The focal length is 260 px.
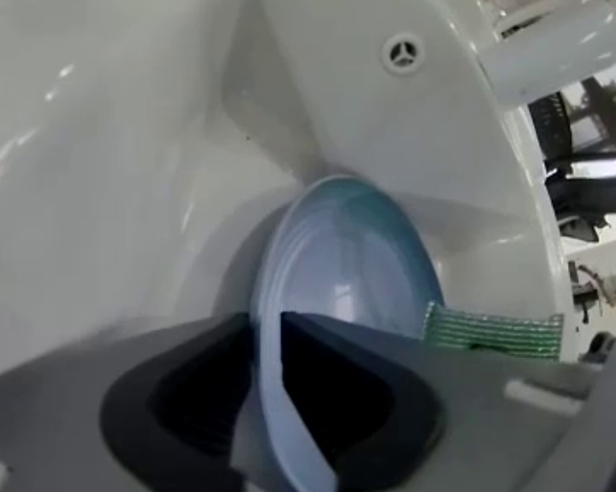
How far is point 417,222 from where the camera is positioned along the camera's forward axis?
28.0 centimetres

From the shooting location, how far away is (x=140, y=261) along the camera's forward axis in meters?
0.11

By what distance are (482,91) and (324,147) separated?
0.407ft

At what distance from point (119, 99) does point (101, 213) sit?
5.5 centimetres

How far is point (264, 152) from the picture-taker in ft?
0.58

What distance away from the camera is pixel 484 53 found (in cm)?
14.5

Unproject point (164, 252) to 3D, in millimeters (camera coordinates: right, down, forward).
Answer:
(-75, 6, 124)

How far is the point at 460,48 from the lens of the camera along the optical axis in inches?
4.66

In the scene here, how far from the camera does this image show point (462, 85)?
141 mm

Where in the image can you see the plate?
(356,269)

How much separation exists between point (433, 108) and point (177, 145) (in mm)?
173

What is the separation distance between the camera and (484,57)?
0.476 feet

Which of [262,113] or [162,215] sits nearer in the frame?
[162,215]

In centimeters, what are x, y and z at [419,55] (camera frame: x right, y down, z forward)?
(7.3, -11.1, 12.5)

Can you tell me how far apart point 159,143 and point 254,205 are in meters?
0.07

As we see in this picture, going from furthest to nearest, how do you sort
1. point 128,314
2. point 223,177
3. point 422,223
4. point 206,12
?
point 422,223, point 223,177, point 128,314, point 206,12

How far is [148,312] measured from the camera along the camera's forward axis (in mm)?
119
